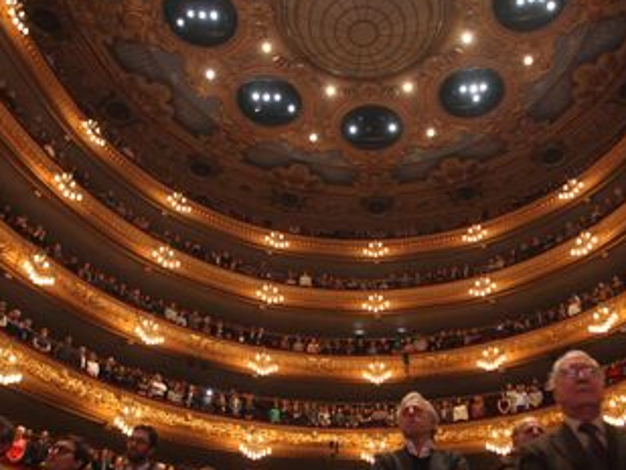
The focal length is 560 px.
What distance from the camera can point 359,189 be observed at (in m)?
26.2

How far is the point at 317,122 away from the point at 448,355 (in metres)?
11.1

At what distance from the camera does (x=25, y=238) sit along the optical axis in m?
16.8

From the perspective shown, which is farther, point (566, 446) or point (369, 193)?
point (369, 193)

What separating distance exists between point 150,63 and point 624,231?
1802 cm

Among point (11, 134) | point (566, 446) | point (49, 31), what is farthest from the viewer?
point (49, 31)

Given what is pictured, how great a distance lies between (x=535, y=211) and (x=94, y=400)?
17154 mm

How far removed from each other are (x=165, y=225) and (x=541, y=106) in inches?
633

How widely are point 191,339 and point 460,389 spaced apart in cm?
1050

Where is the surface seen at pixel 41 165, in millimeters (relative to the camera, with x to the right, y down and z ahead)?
(-8026, -2125, 17754)

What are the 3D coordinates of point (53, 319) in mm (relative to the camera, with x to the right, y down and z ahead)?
(-8120, 2641, 18939)

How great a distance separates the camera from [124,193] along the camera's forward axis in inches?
873

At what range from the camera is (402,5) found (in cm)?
1967

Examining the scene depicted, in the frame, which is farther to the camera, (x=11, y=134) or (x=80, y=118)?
(x=80, y=118)

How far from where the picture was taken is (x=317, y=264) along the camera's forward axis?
2515 centimetres

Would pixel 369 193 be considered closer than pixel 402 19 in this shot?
No

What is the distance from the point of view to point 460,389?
2185 centimetres

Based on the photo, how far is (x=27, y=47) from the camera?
17.8 metres

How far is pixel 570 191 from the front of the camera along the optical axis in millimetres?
20928

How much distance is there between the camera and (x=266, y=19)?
813 inches

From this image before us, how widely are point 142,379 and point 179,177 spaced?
9528 mm

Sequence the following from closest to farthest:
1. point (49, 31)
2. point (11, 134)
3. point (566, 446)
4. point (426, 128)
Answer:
point (566, 446), point (11, 134), point (49, 31), point (426, 128)

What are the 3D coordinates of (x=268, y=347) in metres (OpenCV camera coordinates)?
(-1.59, 4.23, 21.62)
